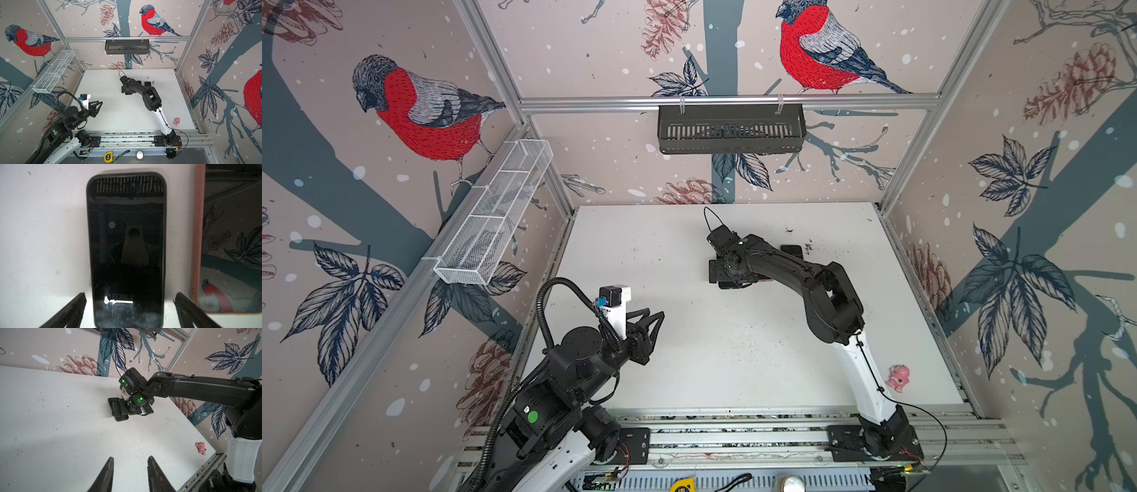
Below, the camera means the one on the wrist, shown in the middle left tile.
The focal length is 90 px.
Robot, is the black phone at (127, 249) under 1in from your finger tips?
nope
